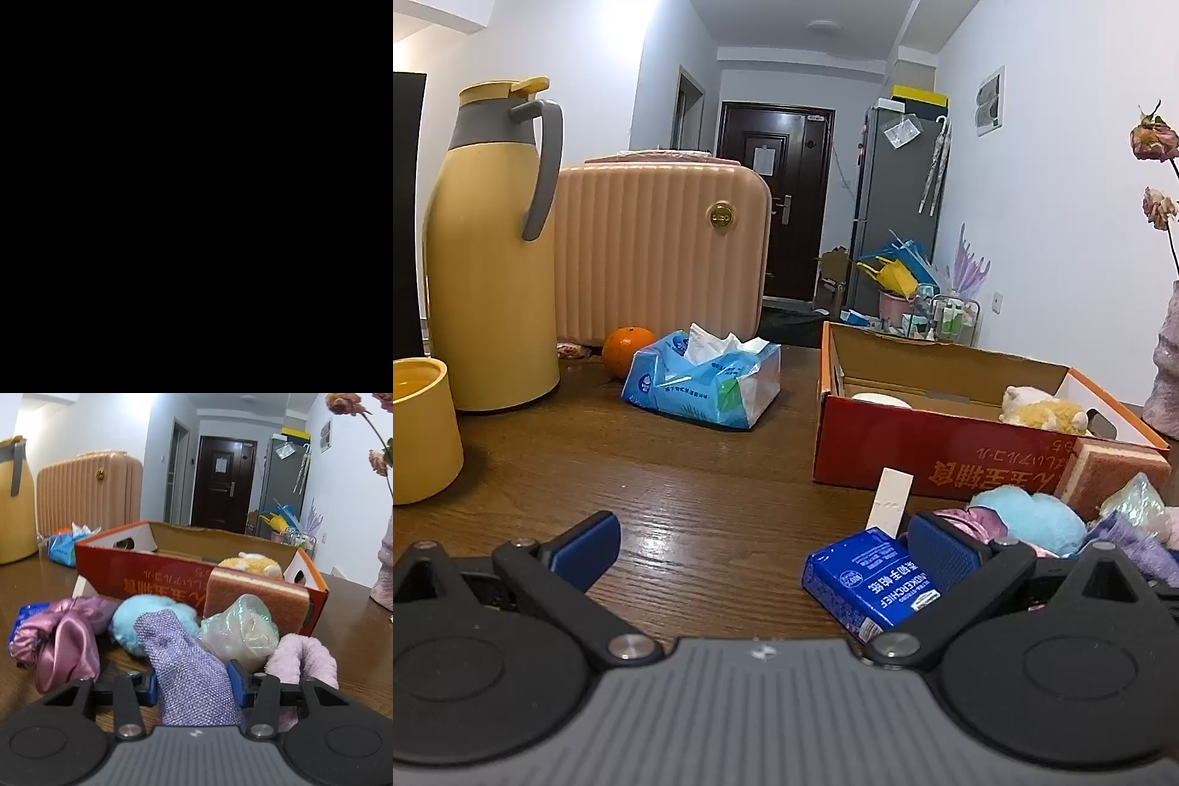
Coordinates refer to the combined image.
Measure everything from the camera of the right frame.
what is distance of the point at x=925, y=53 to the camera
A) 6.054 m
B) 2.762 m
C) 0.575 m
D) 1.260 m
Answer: B
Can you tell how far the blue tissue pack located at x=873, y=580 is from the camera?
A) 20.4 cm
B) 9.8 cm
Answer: A
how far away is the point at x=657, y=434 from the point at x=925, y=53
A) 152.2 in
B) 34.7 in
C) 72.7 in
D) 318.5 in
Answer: A
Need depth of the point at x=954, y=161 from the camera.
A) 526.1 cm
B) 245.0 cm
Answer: B
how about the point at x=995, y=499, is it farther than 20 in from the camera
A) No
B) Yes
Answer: A
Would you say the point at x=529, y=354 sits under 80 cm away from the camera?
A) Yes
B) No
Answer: A
